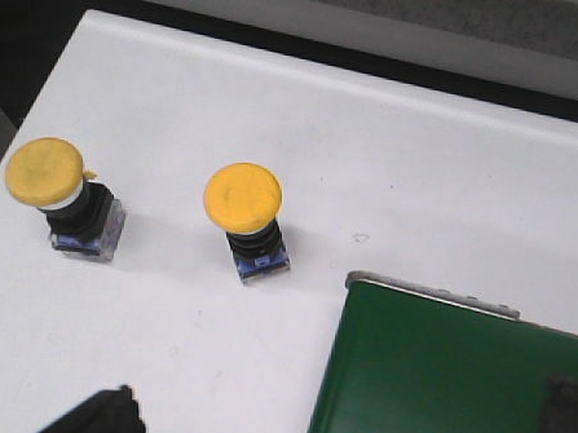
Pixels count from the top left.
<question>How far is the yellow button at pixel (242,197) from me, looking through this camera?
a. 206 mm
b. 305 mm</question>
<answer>b</answer>
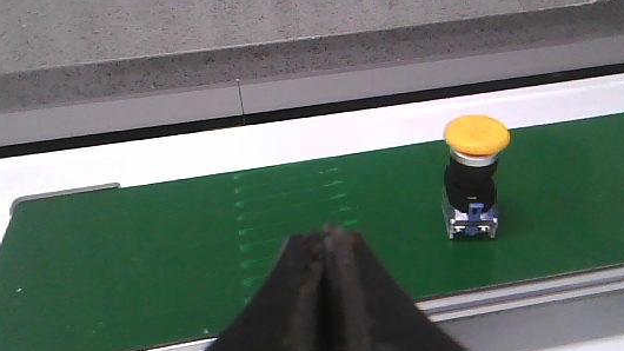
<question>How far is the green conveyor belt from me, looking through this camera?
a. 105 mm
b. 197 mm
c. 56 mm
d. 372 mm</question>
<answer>d</answer>
